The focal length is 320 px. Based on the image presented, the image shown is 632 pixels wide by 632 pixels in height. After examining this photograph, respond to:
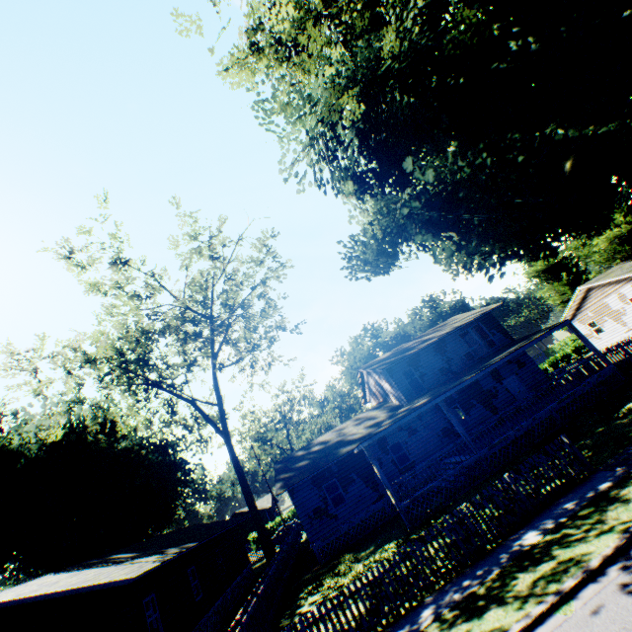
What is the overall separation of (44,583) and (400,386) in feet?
70.1

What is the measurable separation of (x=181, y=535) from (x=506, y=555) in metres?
23.1

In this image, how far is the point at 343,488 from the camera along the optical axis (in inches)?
802

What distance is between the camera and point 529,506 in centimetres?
978

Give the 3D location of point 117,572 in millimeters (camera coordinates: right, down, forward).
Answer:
(-8407, 10827, 13352)

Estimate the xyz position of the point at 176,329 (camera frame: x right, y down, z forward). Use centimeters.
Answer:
(-1346, 128, 3044)

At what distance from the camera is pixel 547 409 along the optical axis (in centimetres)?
1739

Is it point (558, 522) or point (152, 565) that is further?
point (152, 565)

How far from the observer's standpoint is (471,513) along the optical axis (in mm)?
9734

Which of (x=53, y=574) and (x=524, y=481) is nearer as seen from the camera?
(x=524, y=481)

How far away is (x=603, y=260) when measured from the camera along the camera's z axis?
3341 centimetres

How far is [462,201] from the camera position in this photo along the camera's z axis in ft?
50.4

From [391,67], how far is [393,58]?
0.86 m

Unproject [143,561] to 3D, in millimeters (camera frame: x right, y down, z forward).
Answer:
(-8120, 11564, 14891)

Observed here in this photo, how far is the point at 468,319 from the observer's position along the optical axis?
81.6 feet

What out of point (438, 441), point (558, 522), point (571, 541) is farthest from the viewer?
point (438, 441)

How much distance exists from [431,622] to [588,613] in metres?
3.57

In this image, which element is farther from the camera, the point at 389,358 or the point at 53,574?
the point at 389,358

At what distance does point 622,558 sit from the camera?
6.23 meters

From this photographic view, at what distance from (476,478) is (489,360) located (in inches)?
299

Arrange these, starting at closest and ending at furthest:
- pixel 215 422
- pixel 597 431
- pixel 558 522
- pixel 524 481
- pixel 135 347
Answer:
pixel 558 522 < pixel 524 481 < pixel 597 431 < pixel 135 347 < pixel 215 422

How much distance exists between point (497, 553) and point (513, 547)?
1.55ft

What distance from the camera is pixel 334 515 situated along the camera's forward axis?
19703 mm
